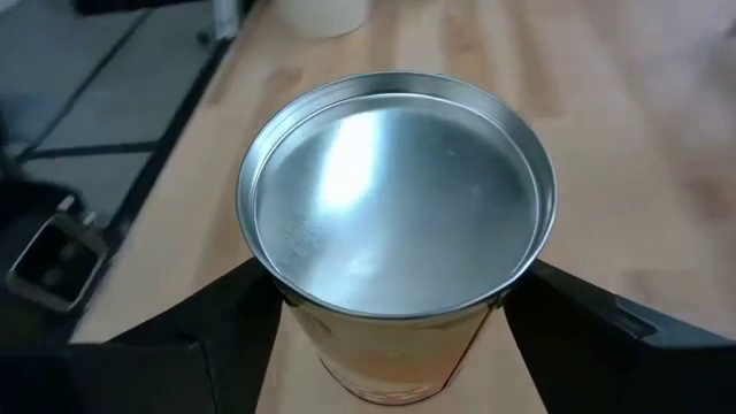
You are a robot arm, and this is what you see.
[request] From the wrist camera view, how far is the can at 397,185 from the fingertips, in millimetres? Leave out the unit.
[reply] 25
